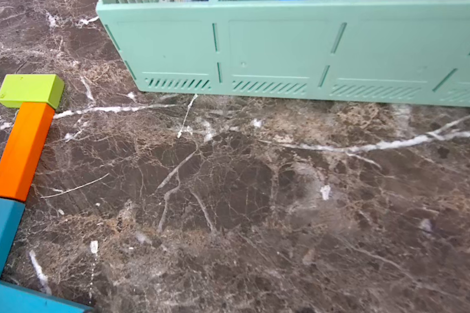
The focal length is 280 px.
Operator: Find the true width of the orange block. (in centimeters) No need to be exact. Format: JSON
Robot: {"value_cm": 3}
Operator: What is the true length of the orange block, not its size in pixels in centimeters? No need to be exact. Format: JSON
Robot: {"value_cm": 9}
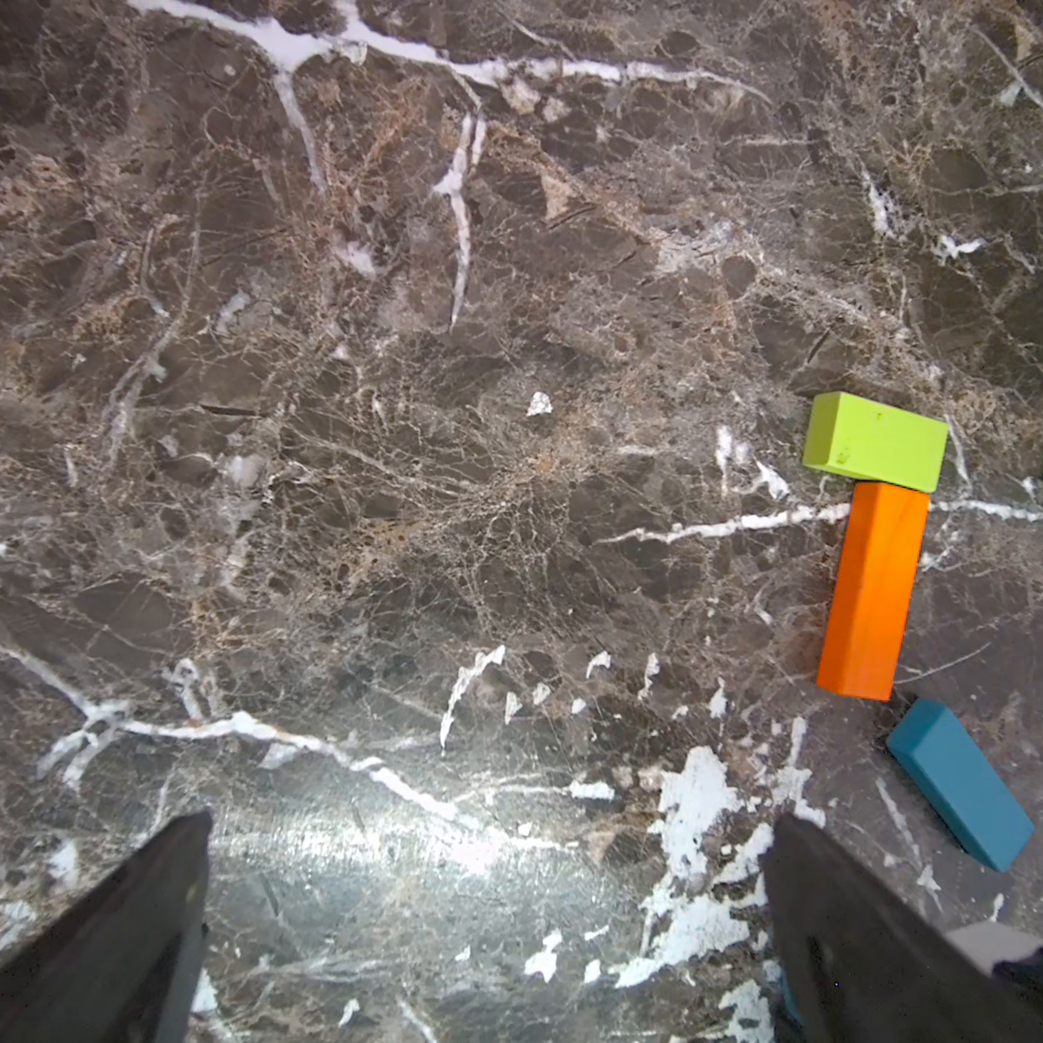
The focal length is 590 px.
Operator: Find the true width of the lime green block @ [876, 443]. (in centimeters) No need to be exact. Format: JSON
Robot: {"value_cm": 3}
